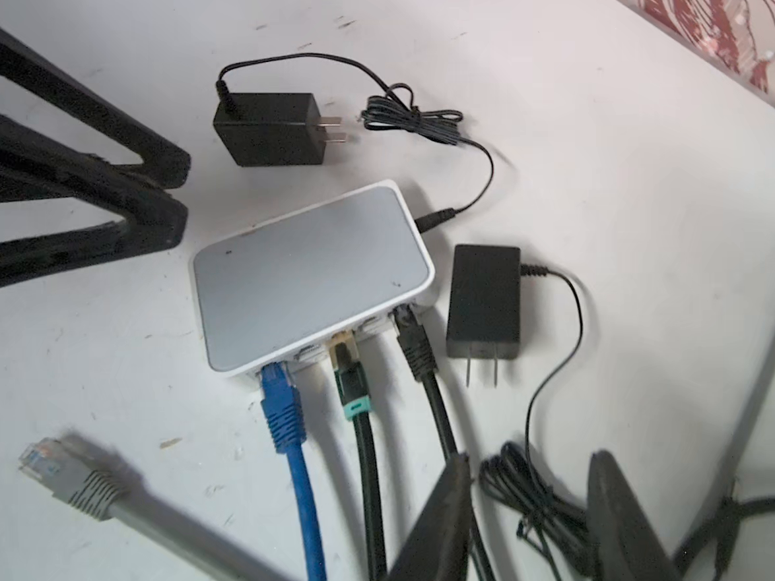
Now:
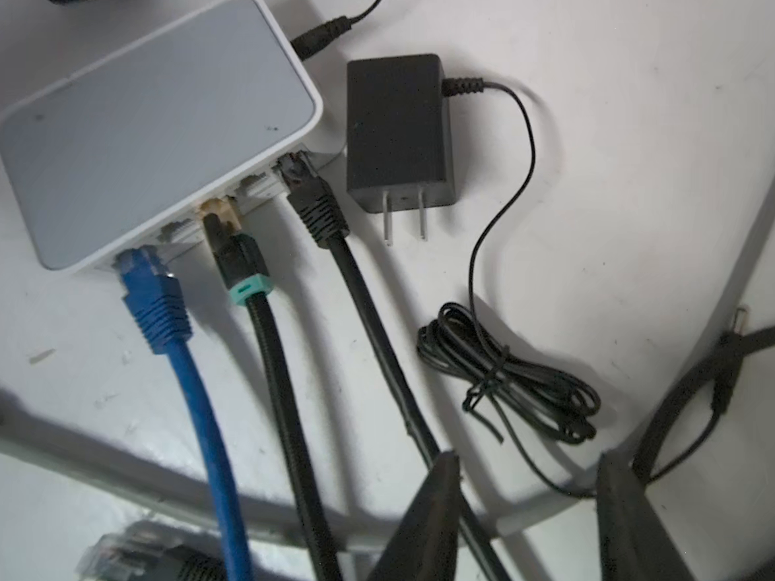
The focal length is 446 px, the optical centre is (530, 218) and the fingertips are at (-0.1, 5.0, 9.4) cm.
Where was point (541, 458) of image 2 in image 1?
out of view
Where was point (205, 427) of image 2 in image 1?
[309, 519]
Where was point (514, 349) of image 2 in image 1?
[556, 490]
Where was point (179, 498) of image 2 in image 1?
out of view
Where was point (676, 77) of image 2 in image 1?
[685, 283]
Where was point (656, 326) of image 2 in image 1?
[668, 486]
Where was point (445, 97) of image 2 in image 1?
[520, 278]
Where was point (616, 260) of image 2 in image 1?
[638, 424]
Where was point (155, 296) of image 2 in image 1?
[287, 403]
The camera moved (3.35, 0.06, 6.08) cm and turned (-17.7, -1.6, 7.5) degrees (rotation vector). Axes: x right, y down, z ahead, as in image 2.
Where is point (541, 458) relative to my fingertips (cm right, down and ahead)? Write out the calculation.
In image 1: out of view, so can't triangulate
Estimated depth ≈ 15.3 cm
Right of the camera ≈ 0.4 cm
Down from the camera ≈ 7.7 cm
Offset = (right, down, depth) - fingertips = (0.4, 7.7, 15.3) - (-0.1, 5.0, 9.4) = (0.5, 2.7, 5.9) cm
Between the fingers? no
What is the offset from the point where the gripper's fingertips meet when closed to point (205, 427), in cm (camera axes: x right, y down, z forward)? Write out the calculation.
In image 1: (309, 519)
Lens distortion: small
With the camera's turn undone = (309, 519) rotated by (17.7, 1.6, -7.5) degrees = (381, 367)
Parallax in x = 381 - 205 = 176 px
Pixels from centre = 381 - 530 = -149 px
Depth = (focal length * move right - pixels from centre * move ahead) / parallax = (446 * 3.35 - (-149) * 6.08) / 176 = (1494.1 - (-905.92)) / 176 = 2400.02 / 176 = 13.6 cm
Right of the camera ≈ -10.0 cm
Down from the camera ≈ 6.0 cm
Offset = (right, down, depth) - fingertips = (-10.0, 6.0, 13.6) - (-0.1, 5.0, 9.4) = (-9.9, 1.0, 4.2) cm
Between the fingers? no
